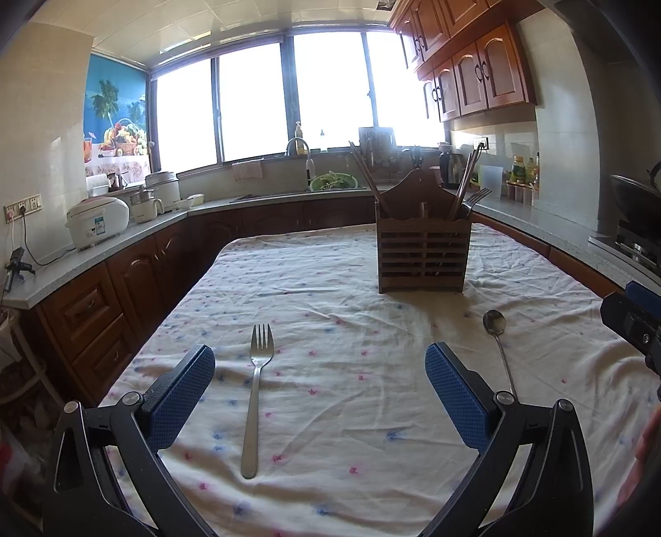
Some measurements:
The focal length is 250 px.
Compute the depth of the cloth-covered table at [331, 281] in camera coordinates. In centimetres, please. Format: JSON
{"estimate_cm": 43.7}
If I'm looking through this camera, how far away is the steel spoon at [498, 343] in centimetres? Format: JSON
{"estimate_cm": 23.9}
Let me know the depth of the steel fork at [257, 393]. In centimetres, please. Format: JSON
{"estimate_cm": 21.9}
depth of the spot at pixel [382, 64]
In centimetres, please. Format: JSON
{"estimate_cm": 158.3}
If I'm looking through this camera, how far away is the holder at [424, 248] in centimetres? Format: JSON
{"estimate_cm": 34.9}
